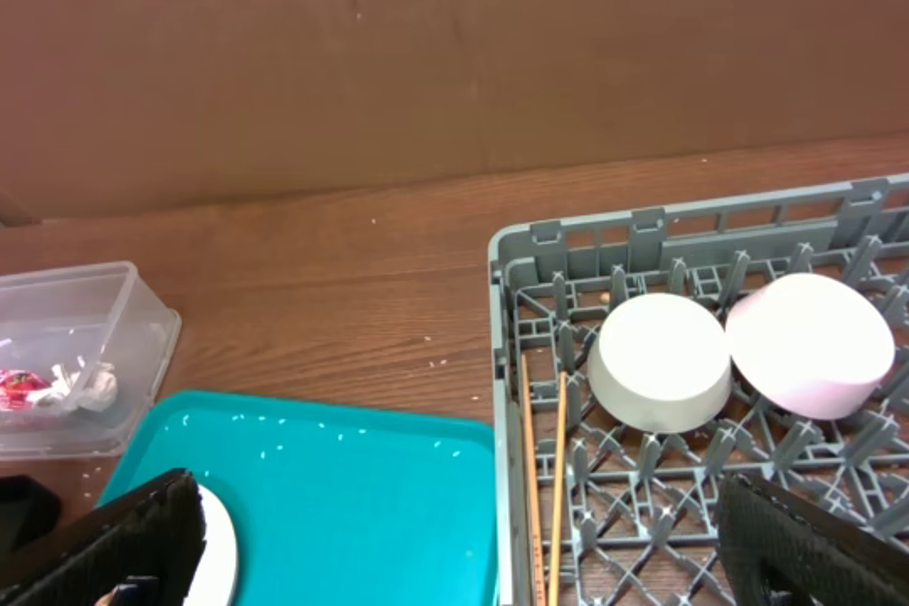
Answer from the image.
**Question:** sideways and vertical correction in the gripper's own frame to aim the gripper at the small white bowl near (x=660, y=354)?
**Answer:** You'd move 15.5 cm to the right and 14.4 cm down.

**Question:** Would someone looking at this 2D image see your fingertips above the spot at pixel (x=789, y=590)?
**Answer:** Yes.

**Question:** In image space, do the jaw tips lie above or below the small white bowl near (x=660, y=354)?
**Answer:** The jaw tips appear below the small white bowl near (x=660, y=354) in the image.

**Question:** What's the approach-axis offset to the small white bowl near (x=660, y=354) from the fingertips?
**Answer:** Around 30.1 cm forward.

